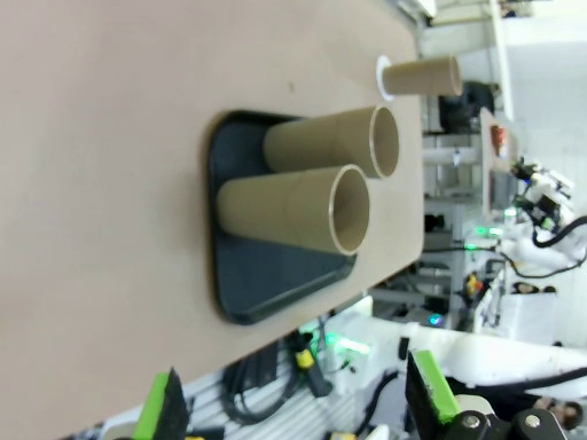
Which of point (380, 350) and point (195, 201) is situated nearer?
point (195, 201)

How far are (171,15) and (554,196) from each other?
3.225ft

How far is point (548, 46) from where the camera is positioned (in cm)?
290.4

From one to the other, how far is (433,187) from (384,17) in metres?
2.780

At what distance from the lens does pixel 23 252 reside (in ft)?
0.959

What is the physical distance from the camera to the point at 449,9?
3448mm

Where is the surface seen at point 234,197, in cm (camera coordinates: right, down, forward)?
(-6.4, -2.4, 44.8)

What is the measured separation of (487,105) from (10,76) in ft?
12.025

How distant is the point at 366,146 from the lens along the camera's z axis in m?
0.435

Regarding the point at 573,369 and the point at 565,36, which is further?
the point at 565,36

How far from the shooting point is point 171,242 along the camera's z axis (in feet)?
1.385

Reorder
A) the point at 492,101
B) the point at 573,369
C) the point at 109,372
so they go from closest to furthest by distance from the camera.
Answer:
the point at 109,372 < the point at 573,369 < the point at 492,101

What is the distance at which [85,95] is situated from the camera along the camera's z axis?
1.086 feet

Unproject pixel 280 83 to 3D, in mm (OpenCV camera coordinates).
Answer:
(-17, -190, 559)

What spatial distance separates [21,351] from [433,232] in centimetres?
270.5

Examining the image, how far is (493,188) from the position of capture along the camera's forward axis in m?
2.171

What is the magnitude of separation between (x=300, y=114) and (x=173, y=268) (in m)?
0.306

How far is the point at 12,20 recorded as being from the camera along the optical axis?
262 millimetres

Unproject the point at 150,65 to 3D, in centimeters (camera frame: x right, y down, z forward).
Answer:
(-14.3, -15.7, 38.7)

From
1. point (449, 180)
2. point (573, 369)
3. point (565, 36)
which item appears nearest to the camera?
point (573, 369)

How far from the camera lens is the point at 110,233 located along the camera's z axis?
36.2 cm

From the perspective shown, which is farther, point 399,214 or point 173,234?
point 399,214

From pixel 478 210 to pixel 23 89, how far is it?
2.658 m
